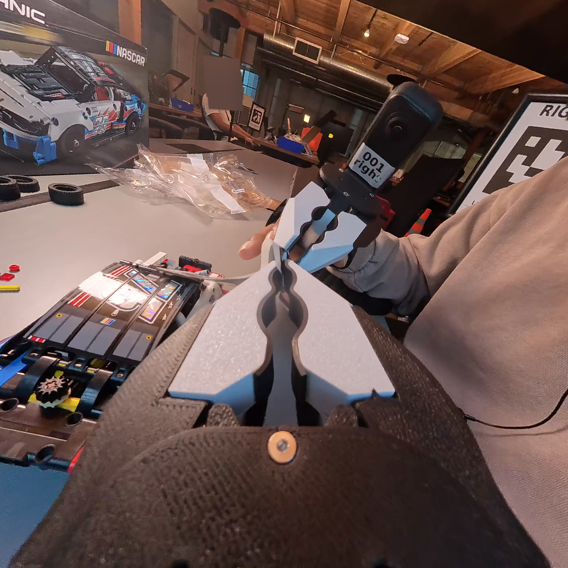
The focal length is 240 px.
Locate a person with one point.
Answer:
(221, 119)

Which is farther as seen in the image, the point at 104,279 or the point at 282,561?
the point at 104,279

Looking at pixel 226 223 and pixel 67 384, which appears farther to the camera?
pixel 226 223

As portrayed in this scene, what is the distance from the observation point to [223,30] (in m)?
3.312

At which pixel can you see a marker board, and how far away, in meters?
[535, 153], 0.538 meters

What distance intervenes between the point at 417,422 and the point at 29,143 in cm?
66.1

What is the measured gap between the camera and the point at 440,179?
1.053m

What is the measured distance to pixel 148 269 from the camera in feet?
0.694

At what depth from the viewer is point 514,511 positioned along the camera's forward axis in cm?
15.8

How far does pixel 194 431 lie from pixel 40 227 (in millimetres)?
428

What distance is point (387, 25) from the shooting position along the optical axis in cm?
439.6

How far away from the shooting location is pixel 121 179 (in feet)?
1.698

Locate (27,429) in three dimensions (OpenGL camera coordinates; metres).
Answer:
(-0.126, -0.071, -0.117)

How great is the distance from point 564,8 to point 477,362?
484.8 centimetres

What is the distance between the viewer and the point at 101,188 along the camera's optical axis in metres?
0.488

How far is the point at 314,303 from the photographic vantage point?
97 mm

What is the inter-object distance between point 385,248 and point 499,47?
439.2cm

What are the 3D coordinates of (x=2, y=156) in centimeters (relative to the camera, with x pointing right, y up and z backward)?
(-46.6, 21.1, -39.4)

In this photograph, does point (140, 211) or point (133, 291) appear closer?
point (133, 291)
